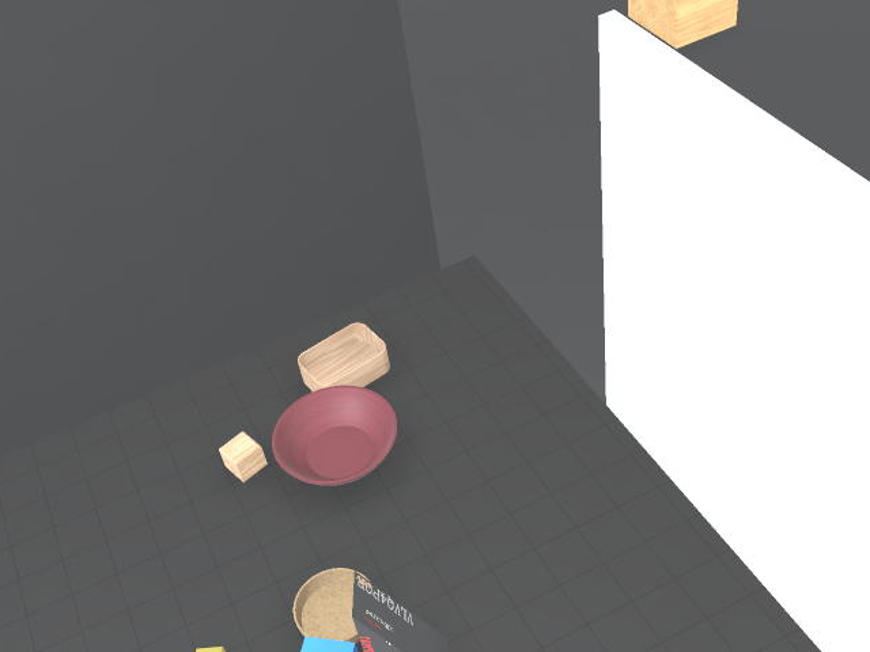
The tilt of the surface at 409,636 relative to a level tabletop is 62°.
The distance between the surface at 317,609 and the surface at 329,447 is 18.4 cm.
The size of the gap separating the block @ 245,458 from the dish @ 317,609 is 15.1 cm.
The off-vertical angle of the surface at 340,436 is 90°.
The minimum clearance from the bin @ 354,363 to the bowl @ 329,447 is 0.7 cm.
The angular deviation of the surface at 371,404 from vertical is 33°.
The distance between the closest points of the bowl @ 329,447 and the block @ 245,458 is 1.3 cm.
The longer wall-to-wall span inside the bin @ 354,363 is 8.2 cm.
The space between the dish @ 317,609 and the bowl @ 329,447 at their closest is 8.6 cm.
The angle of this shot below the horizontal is 44°.
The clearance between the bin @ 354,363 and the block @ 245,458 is 9.1 cm.
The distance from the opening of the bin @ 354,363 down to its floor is 2.8 cm.
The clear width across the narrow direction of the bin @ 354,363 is 5.7 cm.
